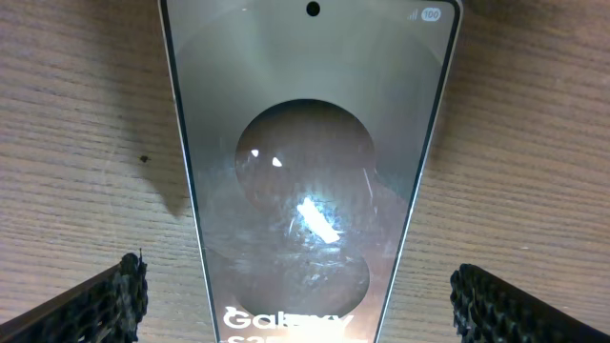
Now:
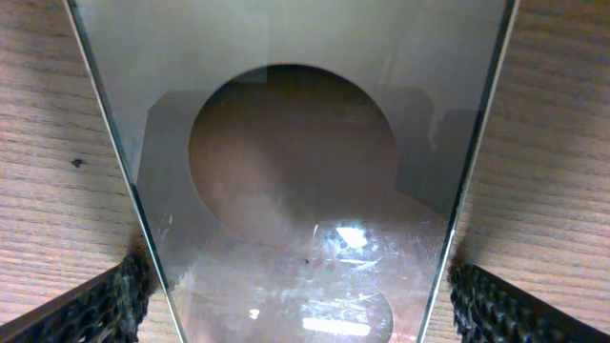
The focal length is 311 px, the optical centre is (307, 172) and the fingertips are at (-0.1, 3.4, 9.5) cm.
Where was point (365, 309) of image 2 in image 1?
[350, 268]
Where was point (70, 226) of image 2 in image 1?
[129, 207]
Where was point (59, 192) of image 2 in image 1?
[125, 181]
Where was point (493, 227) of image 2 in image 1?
[439, 209]
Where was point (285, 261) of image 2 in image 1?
[295, 232]
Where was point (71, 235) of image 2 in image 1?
[129, 214]
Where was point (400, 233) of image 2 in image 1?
[376, 212]
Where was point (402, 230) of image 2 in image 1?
[378, 210]
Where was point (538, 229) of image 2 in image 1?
[470, 211]
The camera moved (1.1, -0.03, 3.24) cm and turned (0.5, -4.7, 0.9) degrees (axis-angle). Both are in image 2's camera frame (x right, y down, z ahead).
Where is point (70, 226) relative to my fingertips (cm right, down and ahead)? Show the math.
Match in image 1: (129, 207)
Lens distortion: small
Corrected for the turn = (129, 207) rotated by (-0.5, 4.7, -0.9) degrees = (162, 211)
Shift in x = 162 - 70 = 92 px
Pixels from centre = 162 - 307 = -145 px
Depth = (focal length * move right - pixels from centre * move ahead) / shift = (311 * 1.1 - (-145) * 3.24) / 92 = (342.1 - (-469.8)) / 92 = 811.9 / 92 = 8.8 cm
Right of the camera ≈ -6.9 cm
Down from the camera ≈ 1.6 cm
Offset = (right, down, depth) - fingertips = (-6.9, 1.6, 8.8) - (-0.1, 3.4, 9.5) = (-6.8, -1.8, -0.7) cm
If I closed now, would that point be between the fingertips? no
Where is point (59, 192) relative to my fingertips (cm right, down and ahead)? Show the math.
Match in image 1: (125, 181)
Lens distortion: small
Corrected for the turn = (125, 181) rotated by (-0.5, 4.7, -0.9) degrees = (158, 186)
Shift in x = 158 - 59 = 99 px
Pixels from centre = 158 - 307 = -149 px
Depth = (focal length * move right - pixels from centre * move ahead) / shift = (311 * 1.1 - (-149) * 3.24) / 99 = (342.1 - (-482.76)) / 99 = 824.86 / 99 = 8.3 cm
Right of the camera = (x - centre x) * depth / focal length = (59 - 307) * 8.3 / 311 = -6.6 cm
Down from the camera = (y - centre y) * depth / focal length = (192 - 172) * 8.3 / 311 = 0.5 cm
Offset = (right, down, depth) - fingertips = (-6.6, 0.5, 8.3) - (-0.1, 3.4, 9.5) = (-6.5, -2.9, -1.2) cm
If I closed now, would that point be between the fingertips? no
